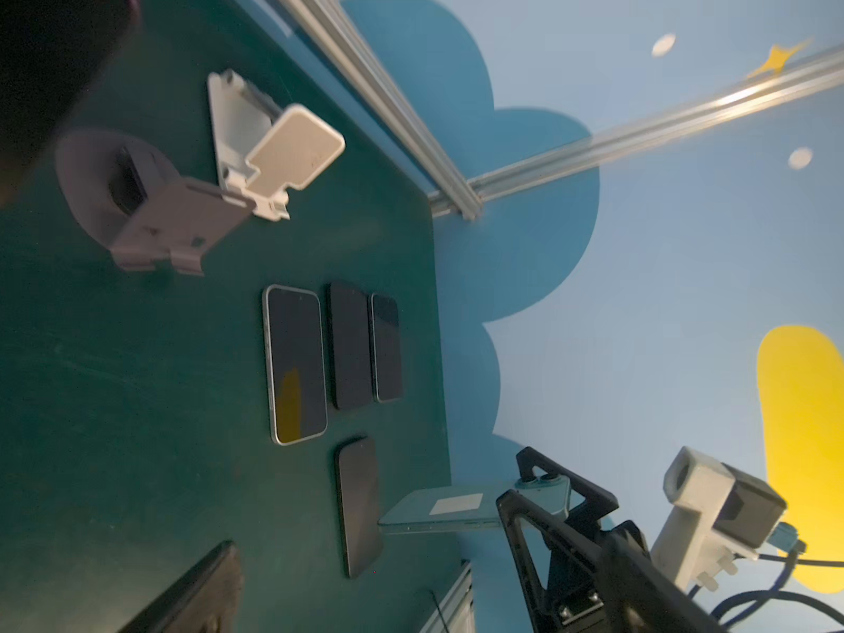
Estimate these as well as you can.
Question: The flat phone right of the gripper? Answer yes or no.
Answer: No.

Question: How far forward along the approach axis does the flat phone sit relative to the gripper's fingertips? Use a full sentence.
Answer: Depth-wise, along the approach, the flat phone lies in front of the fingers by 25.1 centimeters.

